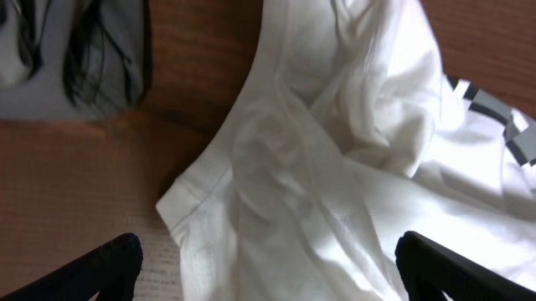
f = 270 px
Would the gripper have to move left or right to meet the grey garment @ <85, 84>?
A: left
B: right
A: left
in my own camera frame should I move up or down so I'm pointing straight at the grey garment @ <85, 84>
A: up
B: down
A: up
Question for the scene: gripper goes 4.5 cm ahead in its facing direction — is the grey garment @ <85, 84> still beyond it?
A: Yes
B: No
A: Yes
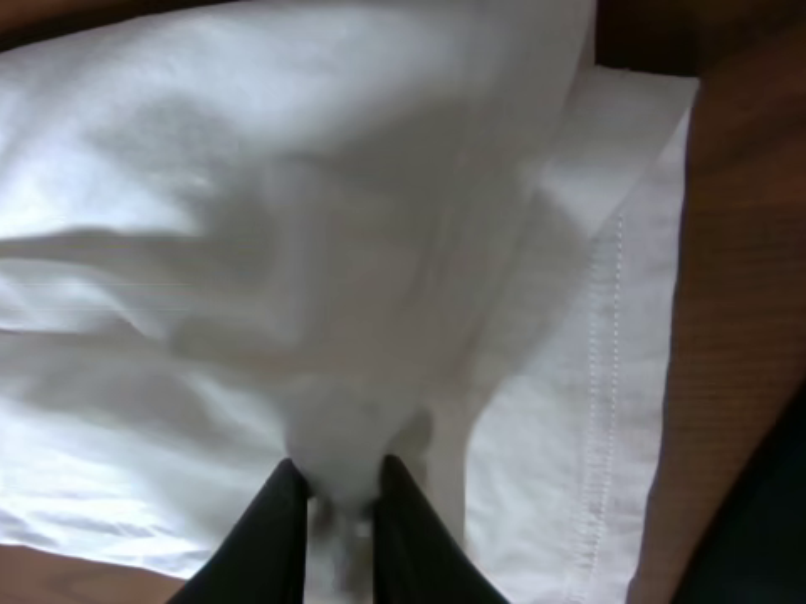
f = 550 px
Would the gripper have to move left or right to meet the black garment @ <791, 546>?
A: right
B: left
A: right
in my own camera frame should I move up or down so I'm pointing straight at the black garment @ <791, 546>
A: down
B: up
A: down
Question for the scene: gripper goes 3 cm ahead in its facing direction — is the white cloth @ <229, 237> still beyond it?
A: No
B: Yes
B: Yes
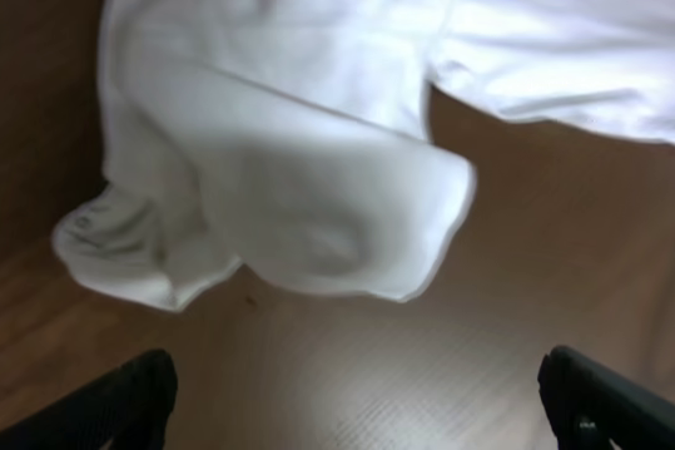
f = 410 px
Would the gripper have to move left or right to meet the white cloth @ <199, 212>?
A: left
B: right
A: left
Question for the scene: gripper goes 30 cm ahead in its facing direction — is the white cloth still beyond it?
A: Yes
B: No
B: No
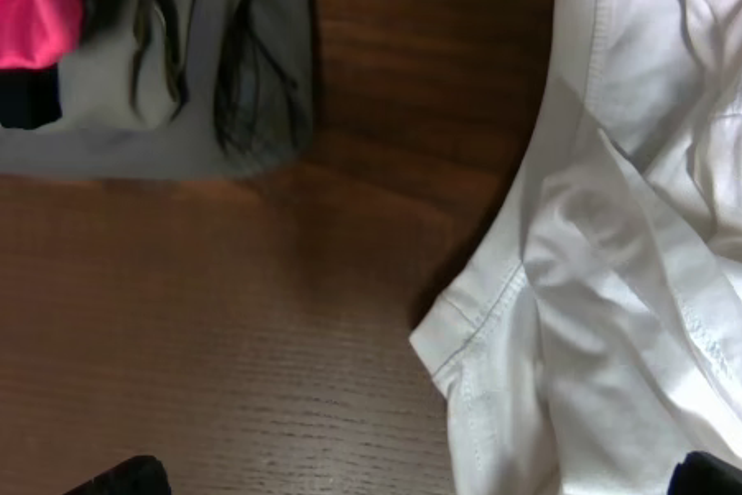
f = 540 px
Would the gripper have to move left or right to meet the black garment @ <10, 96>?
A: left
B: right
A: left
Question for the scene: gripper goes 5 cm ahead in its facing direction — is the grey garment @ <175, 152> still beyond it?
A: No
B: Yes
B: Yes
